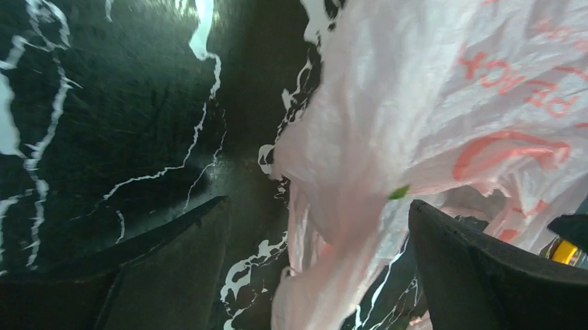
Measured against the claw, the bag at <485, 93> lies right.
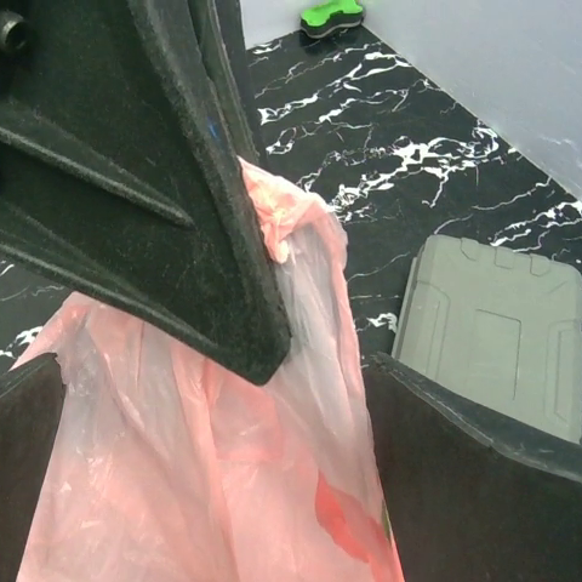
Measured against the claw, the grey case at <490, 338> lies right.
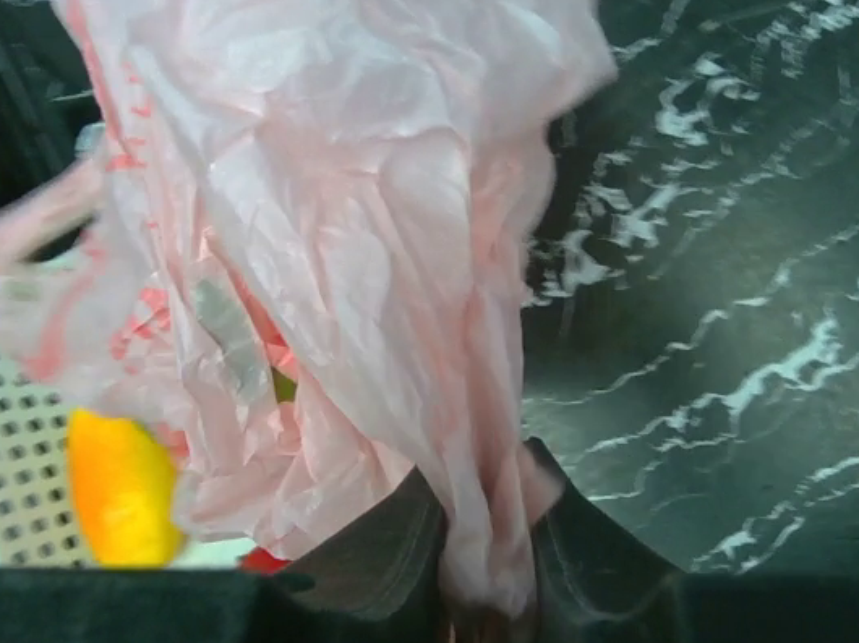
Measured against the claw, the bag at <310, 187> lies left.
